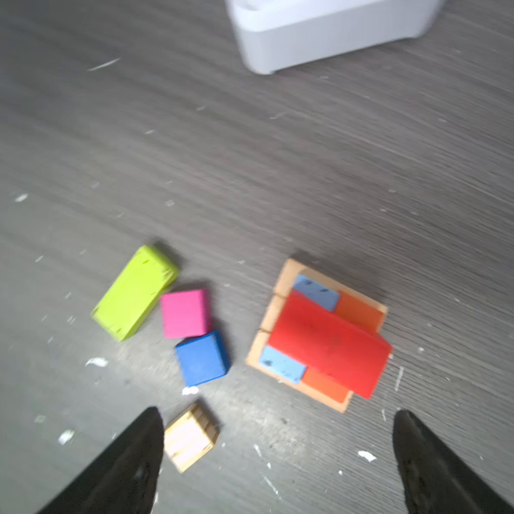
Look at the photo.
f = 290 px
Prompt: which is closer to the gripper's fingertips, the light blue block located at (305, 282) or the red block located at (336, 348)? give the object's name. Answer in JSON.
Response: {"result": "red block"}

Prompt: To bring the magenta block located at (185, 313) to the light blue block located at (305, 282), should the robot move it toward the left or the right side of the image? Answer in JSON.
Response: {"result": "right"}

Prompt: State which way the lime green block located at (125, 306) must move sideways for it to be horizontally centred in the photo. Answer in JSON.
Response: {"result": "right"}

